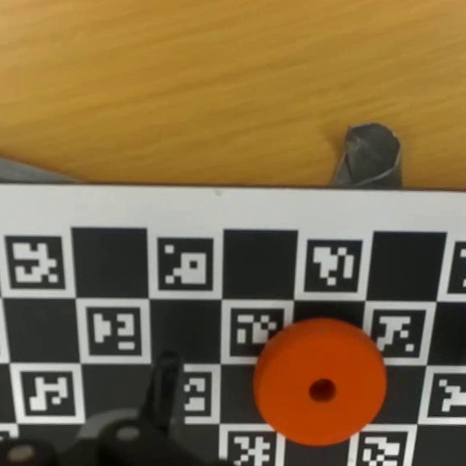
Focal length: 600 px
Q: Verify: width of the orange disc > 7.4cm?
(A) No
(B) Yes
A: A
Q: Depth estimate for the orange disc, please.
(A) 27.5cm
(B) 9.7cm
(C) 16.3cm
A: C
